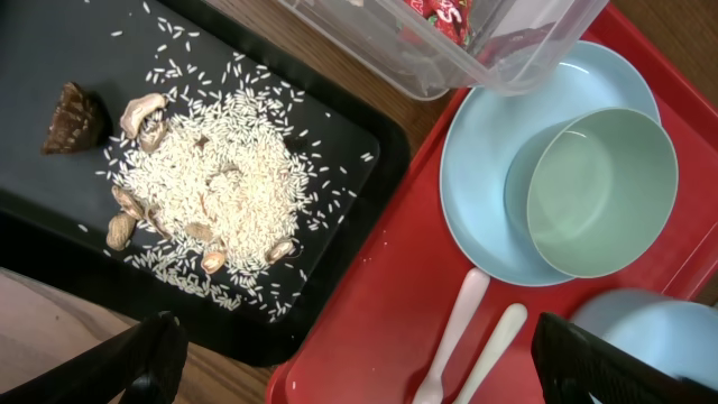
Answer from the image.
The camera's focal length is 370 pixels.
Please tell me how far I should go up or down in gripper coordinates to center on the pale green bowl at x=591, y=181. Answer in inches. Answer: The gripper's vertical error to the pale green bowl at x=591, y=181, expressed in its own frame, is 1.6 in down.
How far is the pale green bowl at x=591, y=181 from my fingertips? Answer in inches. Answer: 11.1 in in a straight line.
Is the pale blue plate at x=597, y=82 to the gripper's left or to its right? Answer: For the pale blue plate at x=597, y=82, it's right.
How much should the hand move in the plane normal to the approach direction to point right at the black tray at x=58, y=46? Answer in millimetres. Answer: Aligning the claw with the black tray at x=58, y=46 in the tool frame takes 182 mm left and 61 mm up.
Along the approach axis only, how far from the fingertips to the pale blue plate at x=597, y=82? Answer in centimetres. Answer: 21.7 cm ahead.
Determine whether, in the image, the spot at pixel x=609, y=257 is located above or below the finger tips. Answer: The spot at pixel x=609, y=257 appears above the finger tips in the image.
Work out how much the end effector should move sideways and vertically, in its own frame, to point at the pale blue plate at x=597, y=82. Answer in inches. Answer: It's 7.1 in right and 1.3 in up in the gripper's frame.
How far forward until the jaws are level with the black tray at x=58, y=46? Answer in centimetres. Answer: 16.7 cm more.
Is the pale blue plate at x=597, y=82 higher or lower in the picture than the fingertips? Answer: The pale blue plate at x=597, y=82 is higher in the picture.
